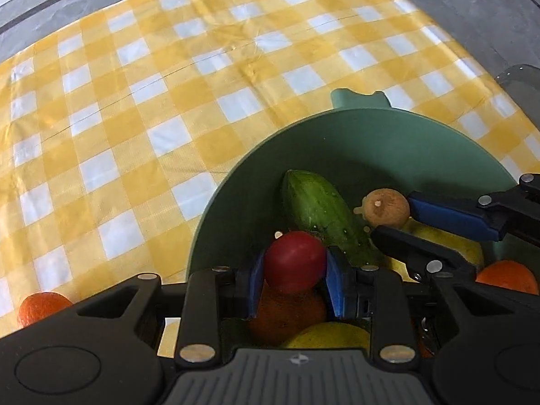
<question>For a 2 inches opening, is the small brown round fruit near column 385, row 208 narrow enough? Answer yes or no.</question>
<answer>Yes.</answer>
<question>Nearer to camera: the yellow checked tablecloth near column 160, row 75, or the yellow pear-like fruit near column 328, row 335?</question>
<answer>The yellow pear-like fruit.</answer>
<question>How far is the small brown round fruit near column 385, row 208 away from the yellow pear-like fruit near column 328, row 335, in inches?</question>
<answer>2.9 inches.</answer>
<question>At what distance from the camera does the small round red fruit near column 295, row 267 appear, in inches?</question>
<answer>5.6 inches.</answer>
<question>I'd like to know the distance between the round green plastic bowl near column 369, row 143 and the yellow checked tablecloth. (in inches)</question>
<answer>7.7 inches.</answer>
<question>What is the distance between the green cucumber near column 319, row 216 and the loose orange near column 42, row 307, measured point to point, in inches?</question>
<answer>6.9 inches.</answer>
